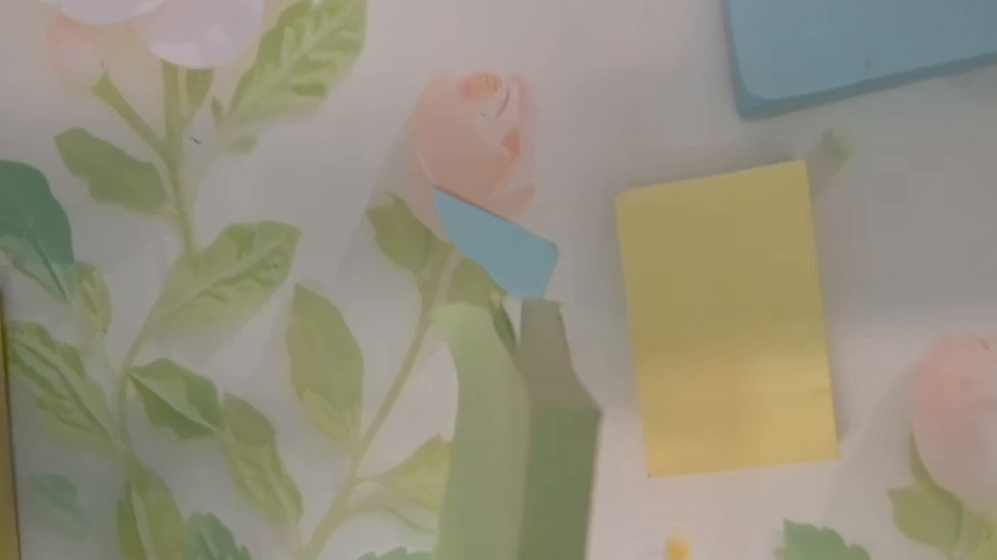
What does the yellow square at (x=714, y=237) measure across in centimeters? Close to 5.3 cm.
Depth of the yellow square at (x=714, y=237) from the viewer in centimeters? The yellow square at (x=714, y=237) sits about 20.1 cm away.
